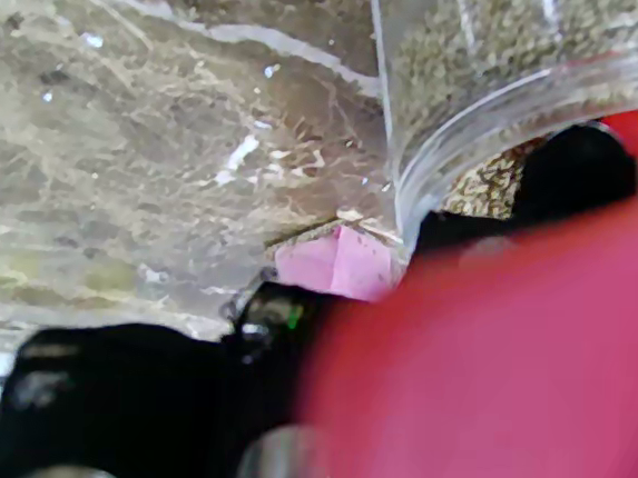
[request] quick check: the red scoop located at (497, 421) or the spot at (27, 177) closer to cam? Answer in a sentence.
[reply] Between the red scoop located at (497, 421) and the spot at (27, 177), the lens is nearest to the red scoop located at (497, 421).
[request] quick check: the spot at (447, 366) or the brown marble table located at (6, 67) closer to cam? Answer in a sentence.
[reply] Between the spot at (447, 366) and the brown marble table located at (6, 67), the lens is nearest to the spot at (447, 366).
[request] quick check: the spot at (0, 320) or the spot at (527, 276) closer to cam? Answer in a sentence.
[reply] Between the spot at (0, 320) and the spot at (527, 276), the lens is nearest to the spot at (527, 276).
[request] quick check: the spot at (569, 93) or the spot at (311, 239) closer to cam? Answer in a sentence.
[reply] Between the spot at (569, 93) and the spot at (311, 239), the lens is nearest to the spot at (569, 93).
[request] Is the spot at (432, 296) less than 15 cm out from the lens? Write 1 for yes and 0 for no.
[reply] 1
[request] Taking depth into account, what's the distance between the brown marble table located at (6, 67) and the spot at (527, 276)? In cm, please. No need to be exact. Answer in a sentence.
[reply] Measured point to point, the brown marble table located at (6, 67) and the spot at (527, 276) are 19 cm apart.
